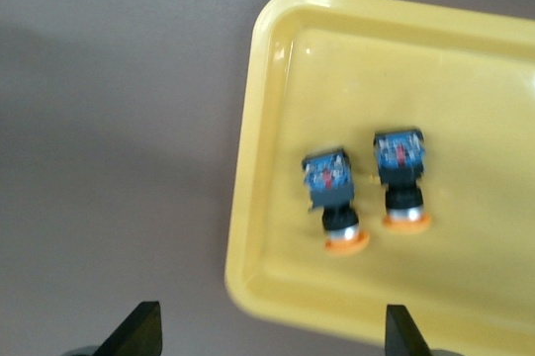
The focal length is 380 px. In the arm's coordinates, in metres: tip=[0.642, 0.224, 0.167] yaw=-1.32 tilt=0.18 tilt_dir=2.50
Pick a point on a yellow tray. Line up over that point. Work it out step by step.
Yellow tray: at (507, 285)
Spot straight below the gripper: (311, 209)
Gap right in the picture ≈ 0.165 m
Gap up in the picture ≈ -0.073 m
Picture right, in the arm's axes = (cos(yaw), sin(yaw)) = (cos(-1.32), sin(-1.32)) = (0.248, -0.969)
Picture up, in the arm's axes = (-sin(yaw), cos(yaw)) = (0.969, 0.248)
Move = gap right * picture right + gap up * picture up = 0.165 * (0.248, -0.969) + (-0.073) * (0.969, 0.248) = (-0.030, -0.178) m
Goal = tip + move = (0.642, 0.224) + (-0.030, -0.178) = (0.612, 0.046) m
Distance to move = sqrt((-0.030)^2 + (-0.178)^2) = 0.181 m
Lined up before the move (within 0.02 m)? 0.181 >= 0.02, so no
